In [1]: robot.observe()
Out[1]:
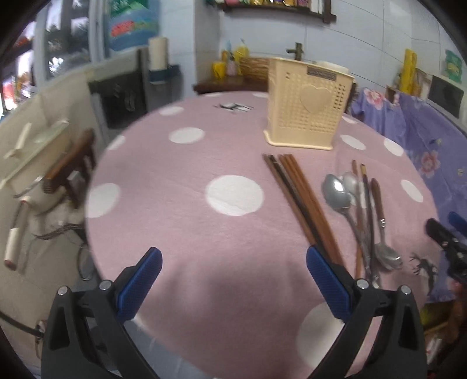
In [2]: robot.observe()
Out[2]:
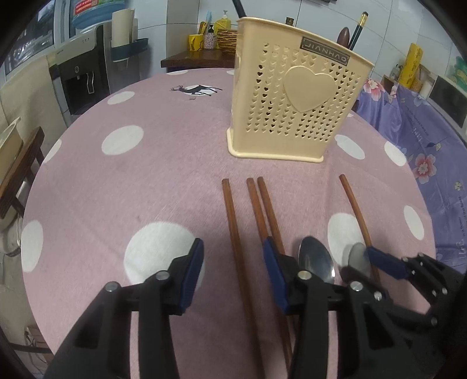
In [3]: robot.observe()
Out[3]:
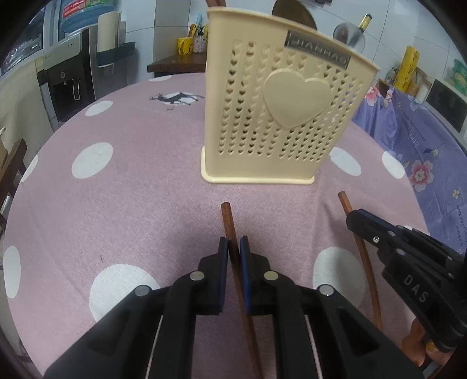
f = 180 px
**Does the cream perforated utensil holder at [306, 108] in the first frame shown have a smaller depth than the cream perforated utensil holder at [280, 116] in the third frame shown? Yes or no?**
no

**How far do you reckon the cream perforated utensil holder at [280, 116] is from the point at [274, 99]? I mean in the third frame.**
about 1.8 cm

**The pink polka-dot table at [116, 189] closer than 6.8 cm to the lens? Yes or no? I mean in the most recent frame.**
no

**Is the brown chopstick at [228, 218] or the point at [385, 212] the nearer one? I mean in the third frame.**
the brown chopstick at [228, 218]

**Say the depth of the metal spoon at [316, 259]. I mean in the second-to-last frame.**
about 12.9 cm

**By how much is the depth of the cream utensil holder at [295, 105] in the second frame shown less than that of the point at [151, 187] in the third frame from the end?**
7.2 cm

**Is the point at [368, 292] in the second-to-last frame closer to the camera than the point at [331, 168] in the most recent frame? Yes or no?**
yes

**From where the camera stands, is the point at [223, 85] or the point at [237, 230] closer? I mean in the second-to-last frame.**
the point at [237, 230]

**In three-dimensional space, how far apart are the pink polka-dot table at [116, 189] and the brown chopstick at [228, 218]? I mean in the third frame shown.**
about 12.3 cm

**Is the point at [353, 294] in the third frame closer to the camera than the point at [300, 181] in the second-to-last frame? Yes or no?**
yes

